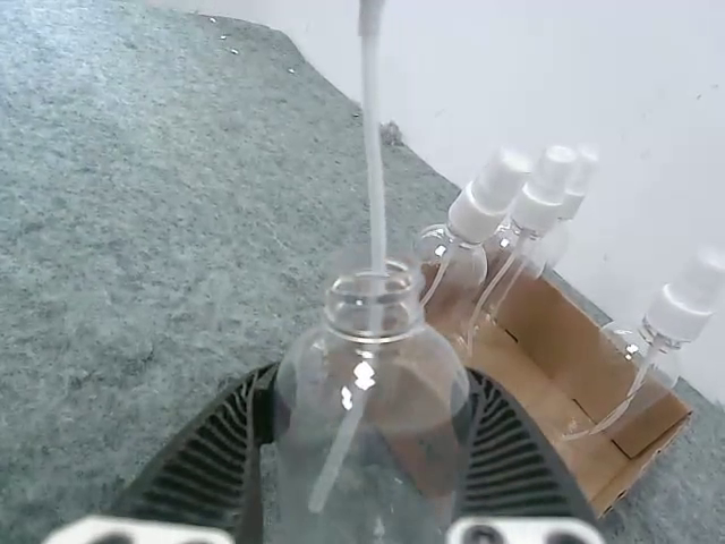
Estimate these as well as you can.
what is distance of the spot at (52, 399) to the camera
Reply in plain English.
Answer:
It's roughly 0.213 metres from the lens.
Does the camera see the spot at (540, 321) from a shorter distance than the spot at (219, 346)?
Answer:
No
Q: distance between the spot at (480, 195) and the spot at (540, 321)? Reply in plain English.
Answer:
0.177 metres or so.
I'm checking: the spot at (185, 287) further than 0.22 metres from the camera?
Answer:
Yes
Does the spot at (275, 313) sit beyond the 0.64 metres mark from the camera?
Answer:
No
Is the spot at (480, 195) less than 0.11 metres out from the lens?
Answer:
No
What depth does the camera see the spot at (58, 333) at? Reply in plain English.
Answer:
0.236 metres.
